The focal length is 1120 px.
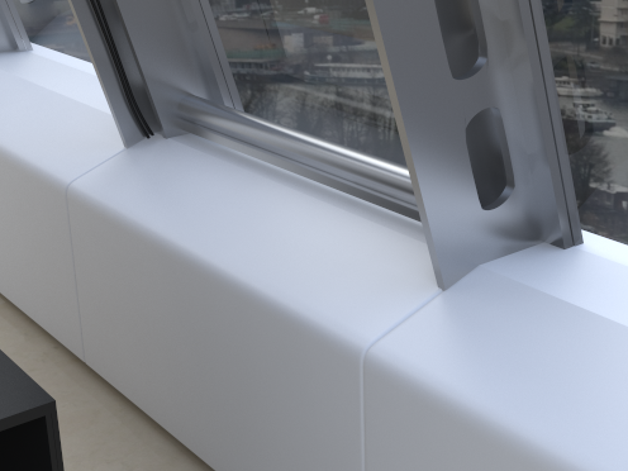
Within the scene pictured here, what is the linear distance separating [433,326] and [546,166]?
0.40m

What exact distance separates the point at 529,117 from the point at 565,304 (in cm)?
38

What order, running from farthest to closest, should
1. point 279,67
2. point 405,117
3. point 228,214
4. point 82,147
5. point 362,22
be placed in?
point 82,147 > point 279,67 > point 228,214 > point 362,22 > point 405,117

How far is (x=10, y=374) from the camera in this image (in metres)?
1.67

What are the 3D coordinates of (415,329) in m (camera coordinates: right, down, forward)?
(0.20, 0.18, 2.21)

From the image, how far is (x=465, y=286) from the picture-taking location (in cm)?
228

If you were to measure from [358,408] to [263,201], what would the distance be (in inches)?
28.5

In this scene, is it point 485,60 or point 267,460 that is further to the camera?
point 267,460

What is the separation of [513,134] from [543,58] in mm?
178

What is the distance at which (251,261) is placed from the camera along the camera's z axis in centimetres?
259

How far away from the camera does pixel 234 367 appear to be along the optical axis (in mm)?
2641

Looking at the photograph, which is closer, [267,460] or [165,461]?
[267,460]

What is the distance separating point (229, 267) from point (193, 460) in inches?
27.0

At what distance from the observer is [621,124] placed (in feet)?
6.91

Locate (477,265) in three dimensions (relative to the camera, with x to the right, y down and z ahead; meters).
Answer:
(0.33, 0.06, 2.33)

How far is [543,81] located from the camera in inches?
86.9

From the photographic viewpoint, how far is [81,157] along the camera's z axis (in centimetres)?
335

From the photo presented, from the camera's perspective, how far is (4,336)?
12.3ft

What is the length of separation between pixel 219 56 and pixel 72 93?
0.84 metres

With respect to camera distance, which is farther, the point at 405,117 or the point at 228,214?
the point at 228,214

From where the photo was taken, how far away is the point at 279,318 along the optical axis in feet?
7.95

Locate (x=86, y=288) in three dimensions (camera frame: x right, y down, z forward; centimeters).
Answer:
(-67, 15, 327)

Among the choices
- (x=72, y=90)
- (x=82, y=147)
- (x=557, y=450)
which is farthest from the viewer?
(x=72, y=90)
